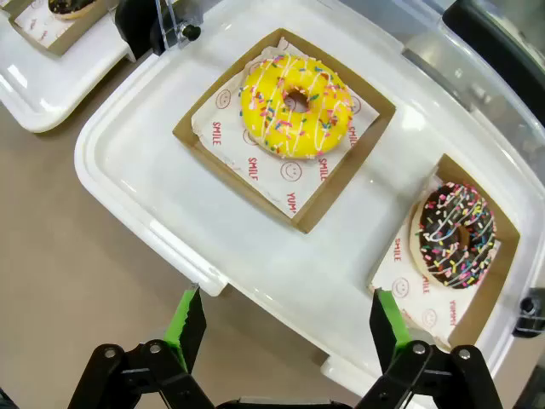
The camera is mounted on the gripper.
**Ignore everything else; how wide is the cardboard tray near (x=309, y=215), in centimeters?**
About 13.4 cm.

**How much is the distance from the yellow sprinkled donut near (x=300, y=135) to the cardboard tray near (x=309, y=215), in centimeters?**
About 6.2 cm.

